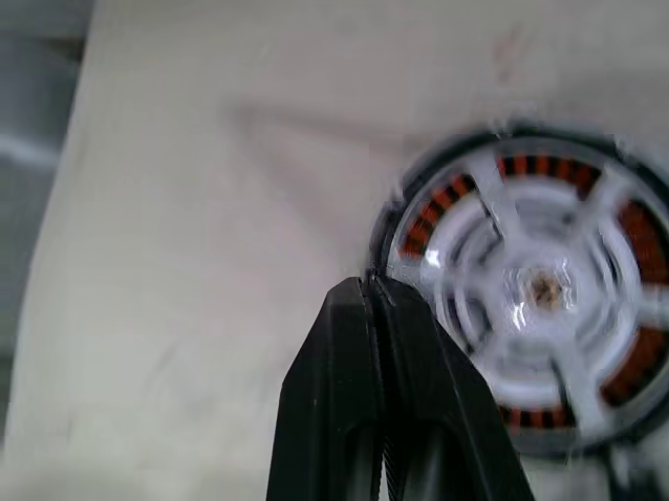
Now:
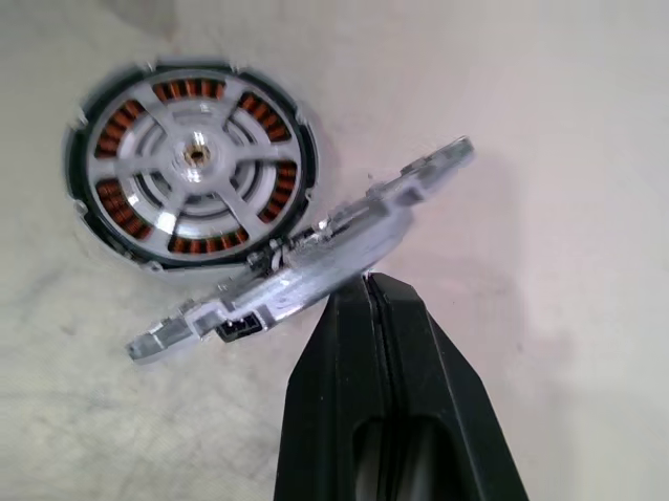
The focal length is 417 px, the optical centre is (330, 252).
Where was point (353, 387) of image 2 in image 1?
on the gripper
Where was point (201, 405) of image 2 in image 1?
hidden
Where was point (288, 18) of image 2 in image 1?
out of view
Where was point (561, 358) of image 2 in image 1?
out of view
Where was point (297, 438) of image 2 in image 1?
on the gripper
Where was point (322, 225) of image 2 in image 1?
moved
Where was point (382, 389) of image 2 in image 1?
on the gripper
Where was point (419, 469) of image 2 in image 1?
on the gripper
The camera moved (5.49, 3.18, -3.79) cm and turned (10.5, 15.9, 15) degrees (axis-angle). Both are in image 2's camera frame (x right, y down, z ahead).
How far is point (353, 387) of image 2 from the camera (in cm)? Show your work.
In image 1: it moves with the camera, so can't triangulate
Depth by eye ≈ 6.1 cm
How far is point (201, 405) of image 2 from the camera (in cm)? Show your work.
In image 1: hidden, so can't triangulate
Depth by eye ≈ 16.1 cm
